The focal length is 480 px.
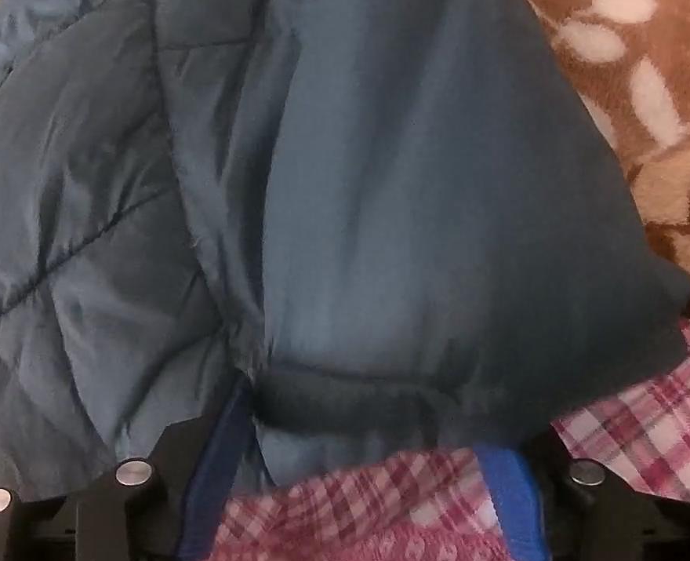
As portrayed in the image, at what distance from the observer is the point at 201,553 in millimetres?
70

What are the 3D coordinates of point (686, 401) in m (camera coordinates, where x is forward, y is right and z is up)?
(0.113, 0.099, -0.036)

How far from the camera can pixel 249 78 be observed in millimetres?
148

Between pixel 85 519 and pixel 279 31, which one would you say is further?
pixel 279 31

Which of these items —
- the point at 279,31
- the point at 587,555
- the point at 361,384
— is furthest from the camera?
the point at 279,31

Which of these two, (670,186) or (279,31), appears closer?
(670,186)

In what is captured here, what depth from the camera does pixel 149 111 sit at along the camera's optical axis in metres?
0.157

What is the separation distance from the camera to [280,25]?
0.150 m

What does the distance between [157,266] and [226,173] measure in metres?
0.037

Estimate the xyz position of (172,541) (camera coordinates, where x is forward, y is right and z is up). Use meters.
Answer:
(0.063, -0.026, -0.040)

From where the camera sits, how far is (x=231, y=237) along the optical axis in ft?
0.468

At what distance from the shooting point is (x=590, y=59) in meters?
0.125

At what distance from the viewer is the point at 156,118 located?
15.7 centimetres

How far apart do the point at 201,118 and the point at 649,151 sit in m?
0.141

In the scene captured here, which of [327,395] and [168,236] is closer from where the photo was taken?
[327,395]

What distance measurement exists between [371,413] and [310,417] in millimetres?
17

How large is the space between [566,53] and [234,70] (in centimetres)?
10.9

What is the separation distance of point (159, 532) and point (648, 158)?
14.6 centimetres

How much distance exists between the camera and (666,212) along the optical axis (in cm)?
11.3

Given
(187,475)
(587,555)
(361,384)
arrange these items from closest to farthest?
(587,555)
(187,475)
(361,384)

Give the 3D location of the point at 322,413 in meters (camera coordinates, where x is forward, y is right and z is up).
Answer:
(0.111, -0.005, -0.031)

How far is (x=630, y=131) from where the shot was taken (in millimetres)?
118

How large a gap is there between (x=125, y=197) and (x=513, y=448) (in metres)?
0.141
